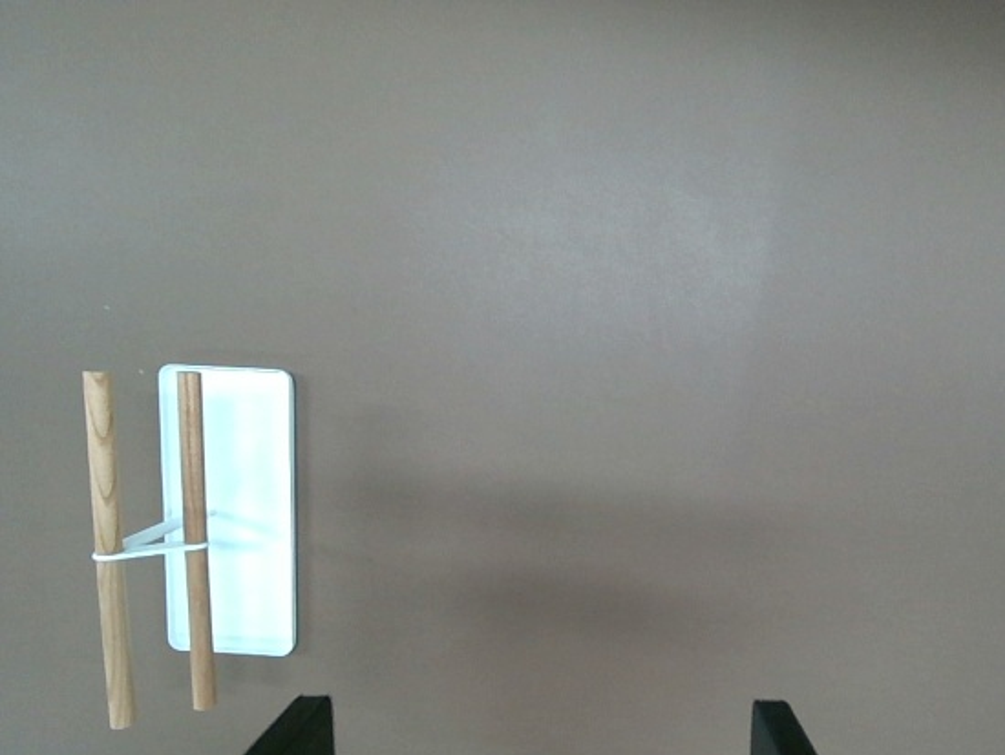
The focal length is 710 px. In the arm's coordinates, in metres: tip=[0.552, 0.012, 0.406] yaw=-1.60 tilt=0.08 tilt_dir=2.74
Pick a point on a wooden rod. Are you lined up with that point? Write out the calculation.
Wooden rod: at (99, 393)
Going straight down, the gripper lands at: (592, 442)
Error right in the picture ≈ -0.278 m
Error up in the picture ≈ 0.059 m
Picture right, in the arm's axes = (cos(yaw), sin(yaw)) = (cos(-1.60), sin(-1.60)) = (-0.029, -1.000)
Picture up, in the arm's axes = (-sin(yaw), cos(yaw)) = (1.000, -0.029)
Move = error right × picture right + error up × picture up = -0.278 × (-0.029, -1.000) + 0.059 × (1.000, -0.029) = (0.067, 0.276) m
Target = tip + move = (0.552, 0.012) + (0.067, 0.276) = (0.619, 0.288) m
Length of the move = √(0.067² + 0.276²) = 0.284 m
Lined up (within 0.02 m)? 0.284 ≥ 0.02, so no
